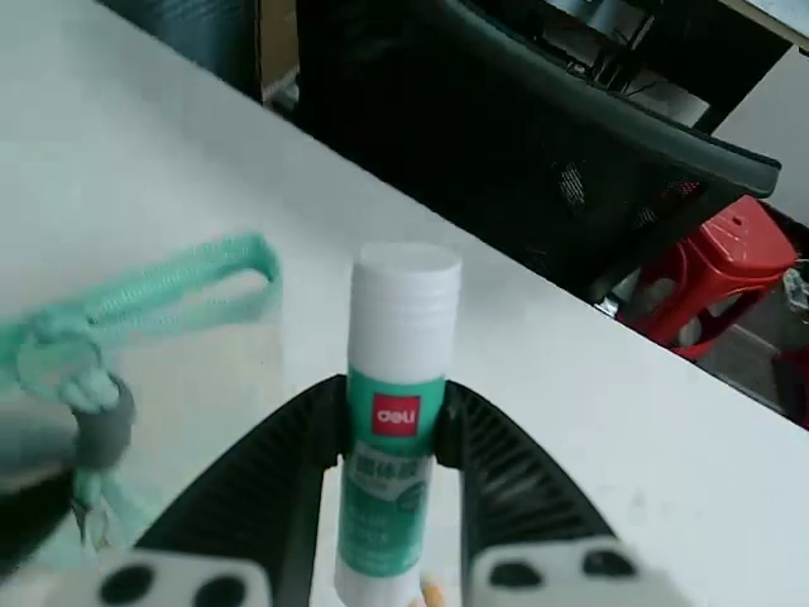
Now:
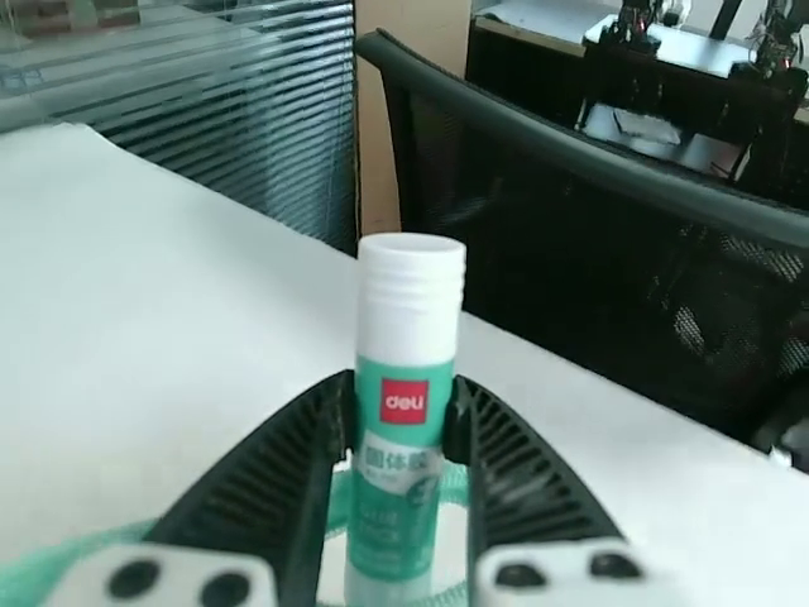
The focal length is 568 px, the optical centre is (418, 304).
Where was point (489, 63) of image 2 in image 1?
out of view
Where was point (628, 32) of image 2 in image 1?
out of view
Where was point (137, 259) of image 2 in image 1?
[23, 82]
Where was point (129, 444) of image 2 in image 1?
[39, 271]
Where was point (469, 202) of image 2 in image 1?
[374, 46]
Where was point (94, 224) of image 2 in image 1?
out of view
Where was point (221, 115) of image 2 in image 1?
out of view
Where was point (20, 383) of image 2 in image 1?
out of view
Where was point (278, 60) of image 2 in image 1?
out of view
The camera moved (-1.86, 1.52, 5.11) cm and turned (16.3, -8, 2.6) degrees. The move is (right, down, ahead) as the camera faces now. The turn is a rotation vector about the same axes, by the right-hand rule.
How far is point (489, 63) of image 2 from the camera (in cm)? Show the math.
Same point in image 1: out of view, so can't triangulate
Estimated depth ≈ 176.9 cm
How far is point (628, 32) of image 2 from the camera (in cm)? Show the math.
Same point in image 1: out of view, so can't triangulate
Estimated depth ≈ 128.2 cm
